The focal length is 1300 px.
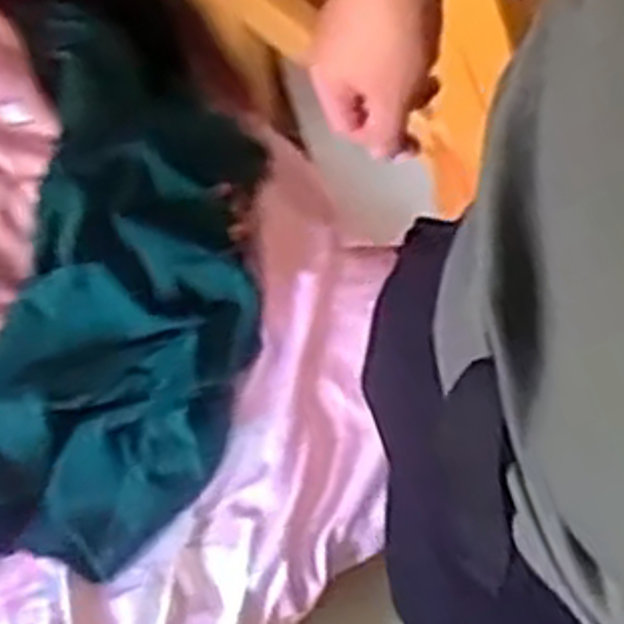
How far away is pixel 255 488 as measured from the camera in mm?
1161

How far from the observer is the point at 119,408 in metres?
1.178

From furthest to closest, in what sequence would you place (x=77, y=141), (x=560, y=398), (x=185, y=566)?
(x=77, y=141) → (x=185, y=566) → (x=560, y=398)

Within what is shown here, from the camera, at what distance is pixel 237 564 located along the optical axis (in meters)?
1.139

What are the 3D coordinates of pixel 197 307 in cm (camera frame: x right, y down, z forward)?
(-10.4, -0.4, 119.3)

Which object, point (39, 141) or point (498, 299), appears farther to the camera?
point (39, 141)

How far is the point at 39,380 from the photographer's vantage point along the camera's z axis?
117.0cm

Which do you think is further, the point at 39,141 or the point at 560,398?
the point at 39,141

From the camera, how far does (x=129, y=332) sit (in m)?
1.185

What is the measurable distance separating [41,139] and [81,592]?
0.417 m

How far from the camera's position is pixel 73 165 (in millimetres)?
1159

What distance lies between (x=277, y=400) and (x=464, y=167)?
0.886 feet

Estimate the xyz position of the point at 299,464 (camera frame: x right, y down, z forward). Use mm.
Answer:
(-10, 135, 1162)

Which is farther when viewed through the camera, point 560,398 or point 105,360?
point 105,360

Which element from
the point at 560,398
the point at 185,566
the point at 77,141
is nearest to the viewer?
the point at 560,398

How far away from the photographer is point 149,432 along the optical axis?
3.859ft

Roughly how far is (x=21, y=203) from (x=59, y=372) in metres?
0.165

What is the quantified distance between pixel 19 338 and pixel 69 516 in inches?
6.43

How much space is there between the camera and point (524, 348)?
17.95 inches

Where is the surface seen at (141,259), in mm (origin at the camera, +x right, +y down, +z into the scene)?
(-153, -47, 1176)

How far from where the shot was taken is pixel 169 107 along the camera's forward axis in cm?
132.7

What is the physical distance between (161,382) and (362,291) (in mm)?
206

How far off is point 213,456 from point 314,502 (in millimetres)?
102
